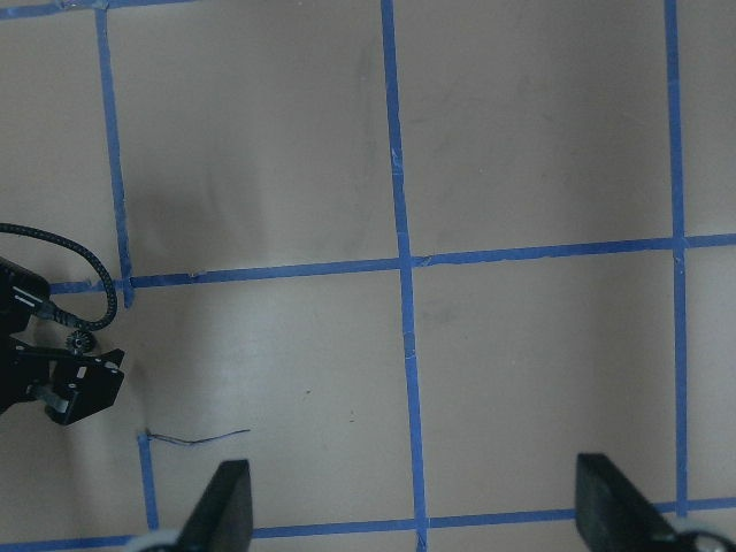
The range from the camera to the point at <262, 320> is 47.2 cm.
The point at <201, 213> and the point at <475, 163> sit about 24.1 cm from each other.
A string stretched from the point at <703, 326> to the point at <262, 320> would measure 38.9 cm.
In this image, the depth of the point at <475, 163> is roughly 45.7 cm.
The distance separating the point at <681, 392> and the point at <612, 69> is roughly 28.9 cm.
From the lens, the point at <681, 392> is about 47.2 cm away.
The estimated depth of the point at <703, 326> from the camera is 46.7 cm.
